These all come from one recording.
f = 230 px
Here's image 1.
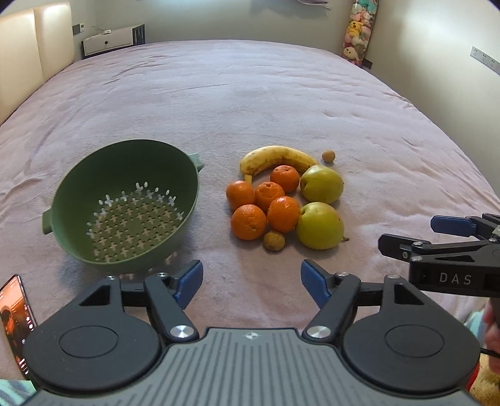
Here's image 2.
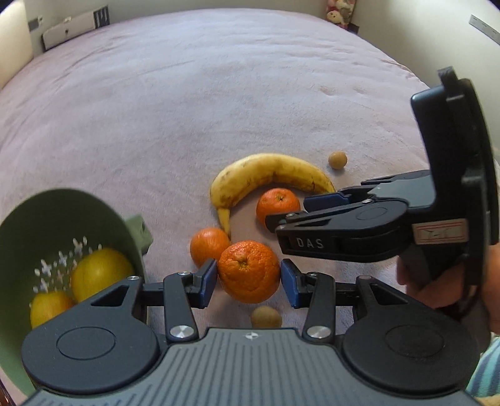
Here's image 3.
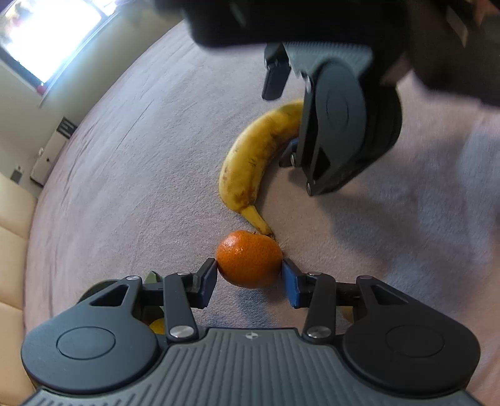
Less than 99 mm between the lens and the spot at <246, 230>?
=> no
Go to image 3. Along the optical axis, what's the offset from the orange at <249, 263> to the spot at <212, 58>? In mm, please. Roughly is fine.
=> About 281 mm further away.
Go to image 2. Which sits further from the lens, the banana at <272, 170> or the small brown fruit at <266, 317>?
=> The banana is farther.
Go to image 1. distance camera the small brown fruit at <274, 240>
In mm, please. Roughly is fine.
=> 294 mm from the camera.
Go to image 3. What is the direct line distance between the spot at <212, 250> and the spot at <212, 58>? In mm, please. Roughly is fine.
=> Best guess: 419 mm.
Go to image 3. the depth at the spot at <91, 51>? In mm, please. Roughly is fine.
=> The depth is 1257 mm.
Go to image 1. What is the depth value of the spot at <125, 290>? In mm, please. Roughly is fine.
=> Somewhere near 86 mm.
